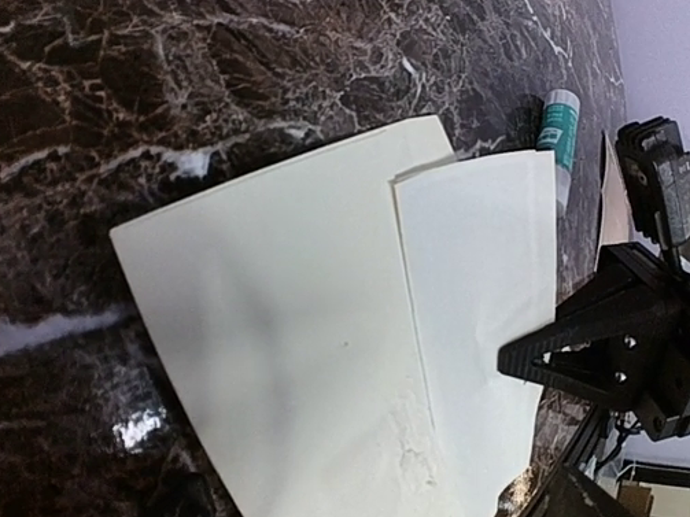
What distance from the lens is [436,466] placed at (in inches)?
6.90

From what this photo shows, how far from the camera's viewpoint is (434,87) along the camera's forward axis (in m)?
0.171

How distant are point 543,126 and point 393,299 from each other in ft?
0.570

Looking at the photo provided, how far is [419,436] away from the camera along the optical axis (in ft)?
0.539

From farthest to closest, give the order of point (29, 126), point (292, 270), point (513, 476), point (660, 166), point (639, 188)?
point (513, 476) → point (639, 188) → point (660, 166) → point (292, 270) → point (29, 126)

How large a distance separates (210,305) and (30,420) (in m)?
0.046

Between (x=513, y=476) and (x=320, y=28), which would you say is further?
(x=513, y=476)

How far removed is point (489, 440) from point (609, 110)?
45.6 cm

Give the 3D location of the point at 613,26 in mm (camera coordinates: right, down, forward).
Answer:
(425, -370, 602)

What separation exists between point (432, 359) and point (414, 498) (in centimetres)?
5.6

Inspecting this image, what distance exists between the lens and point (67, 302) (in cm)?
7.7

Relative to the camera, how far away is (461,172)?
176 mm

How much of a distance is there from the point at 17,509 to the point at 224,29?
4.40 inches

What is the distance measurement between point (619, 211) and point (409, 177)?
1.532 feet

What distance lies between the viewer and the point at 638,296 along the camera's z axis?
190 millimetres

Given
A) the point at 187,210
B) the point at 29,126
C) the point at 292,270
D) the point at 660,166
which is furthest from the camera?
the point at 660,166

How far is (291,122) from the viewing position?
4.63 inches

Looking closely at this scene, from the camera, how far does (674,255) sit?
18.5 cm

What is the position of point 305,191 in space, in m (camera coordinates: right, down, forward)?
(-0.010, -0.017, 0.121)

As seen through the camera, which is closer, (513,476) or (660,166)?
(660,166)

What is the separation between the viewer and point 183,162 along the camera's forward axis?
3.74 inches

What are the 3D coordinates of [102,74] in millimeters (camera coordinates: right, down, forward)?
(-48, -35, 79)

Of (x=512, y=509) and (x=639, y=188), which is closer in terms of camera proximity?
(x=639, y=188)
